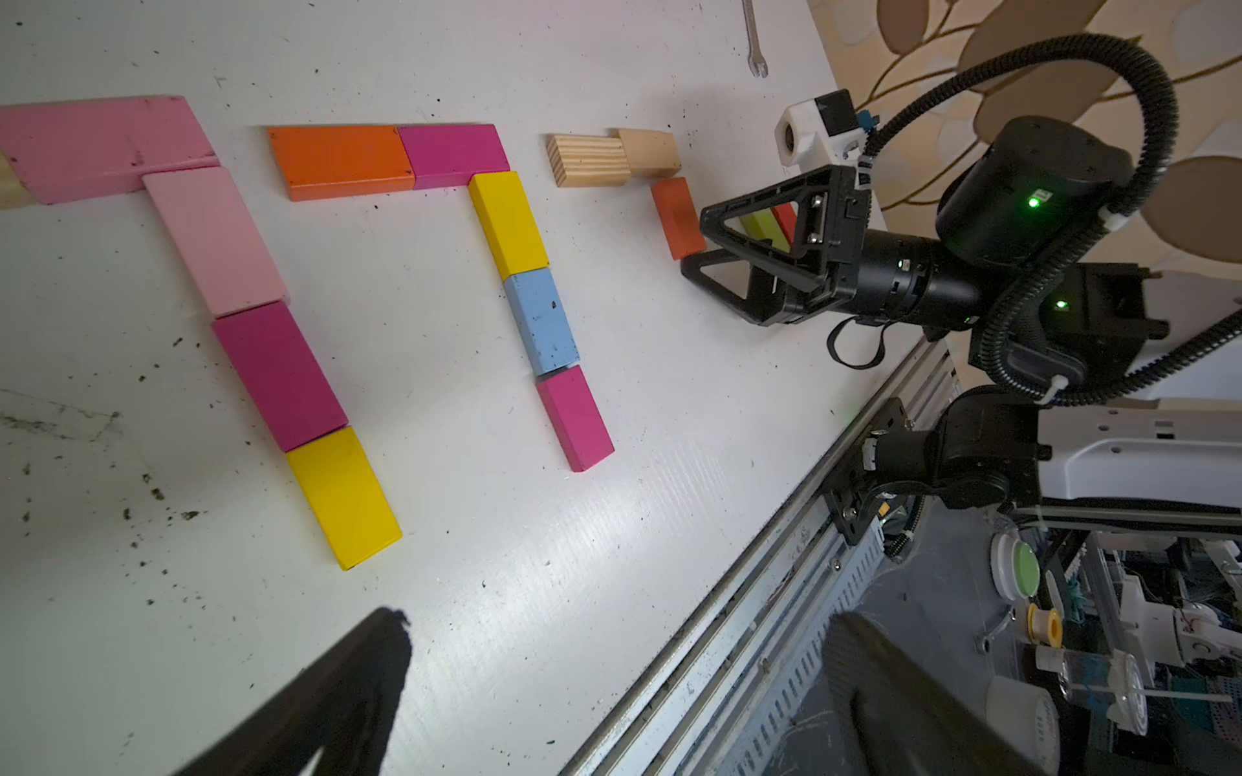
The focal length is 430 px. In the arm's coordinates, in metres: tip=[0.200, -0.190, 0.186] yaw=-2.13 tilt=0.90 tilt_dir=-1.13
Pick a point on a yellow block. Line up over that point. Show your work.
Yellow block: pixel (330, 464)
Going straight down, the gripper lands at: (440, 556)
Error right in the image ≈ -0.056 m
Error up in the image ≈ 0.043 m
Image right, in the arm's axes = (cos(yaw), sin(yaw)) = (cos(-2.13), sin(-2.13)) = (-0.531, -0.848)
Image up, in the arm's axes = (-sin(yaw), cos(yaw)) = (0.848, -0.531)
Move = error right · image right + error up · image up = -0.056 · (-0.531, -0.848) + 0.043 · (0.848, -0.531) = (0.066, 0.025) m
Target = tip + move = (0.200, -0.190) + (0.066, 0.025) = (0.266, -0.165) m
Distance to move = √(0.066² + 0.025²) = 0.071 m
Lined up before the move (within 0.02 m)? 0.071 ≥ 0.02, so no
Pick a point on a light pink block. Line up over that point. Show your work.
Light pink block: pixel (105, 130)
Going straight down, the gripper lands at: (440, 556)
Error right in the image ≈ -0.150 m
Error up in the image ≈ 0.164 m
Image right, in the arm's axes = (cos(yaw), sin(yaw)) = (cos(-2.13), sin(-2.13)) = (-0.531, -0.848)
Image up, in the arm's axes = (-sin(yaw), cos(yaw)) = (0.848, -0.531)
Move = error right · image right + error up · image up = -0.150 · (-0.531, -0.848) + 0.164 · (0.848, -0.531) = (0.219, 0.040) m
Target = tip + move = (0.200, -0.190) + (0.219, 0.040) = (0.419, -0.150) m
Distance to move = √(0.219² + 0.040²) = 0.223 m
Lined up before the move (within 0.02 m)? 0.223 ≥ 0.02, so no
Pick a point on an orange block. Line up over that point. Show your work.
Orange block: pixel (334, 160)
Going straight down, the gripper lands at: (440, 556)
Error right in the image ≈ -0.074 m
Error up in the image ≈ 0.186 m
Image right, in the arm's axes = (cos(yaw), sin(yaw)) = (cos(-2.13), sin(-2.13)) = (-0.531, -0.848)
Image up, in the arm's axes = (-sin(yaw), cos(yaw)) = (0.848, -0.531)
Move = error right · image right + error up · image up = -0.074 · (-0.531, -0.848) + 0.186 · (0.848, -0.531) = (0.197, -0.036) m
Target = tip + move = (0.200, -0.190) + (0.197, -0.036) = (0.397, -0.226) m
Distance to move = √(0.197² + (-0.036)²) = 0.200 m
Lined up before the move (within 0.02 m)? 0.200 ≥ 0.02, so no
